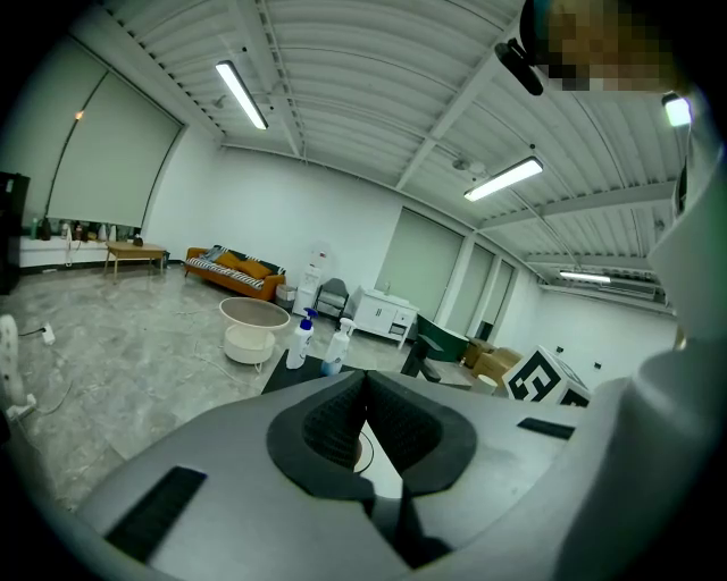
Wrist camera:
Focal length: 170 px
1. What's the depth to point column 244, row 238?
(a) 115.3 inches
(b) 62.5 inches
(a)
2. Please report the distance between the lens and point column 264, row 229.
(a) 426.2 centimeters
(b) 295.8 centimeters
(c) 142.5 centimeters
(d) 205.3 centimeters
(b)
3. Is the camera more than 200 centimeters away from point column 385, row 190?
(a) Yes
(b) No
(a)
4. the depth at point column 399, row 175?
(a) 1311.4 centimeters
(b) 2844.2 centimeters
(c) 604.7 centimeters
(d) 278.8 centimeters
(d)
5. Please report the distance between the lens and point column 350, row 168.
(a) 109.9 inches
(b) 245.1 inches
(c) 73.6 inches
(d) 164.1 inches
(a)
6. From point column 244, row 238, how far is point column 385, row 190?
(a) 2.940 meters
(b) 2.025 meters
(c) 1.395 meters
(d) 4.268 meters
(a)
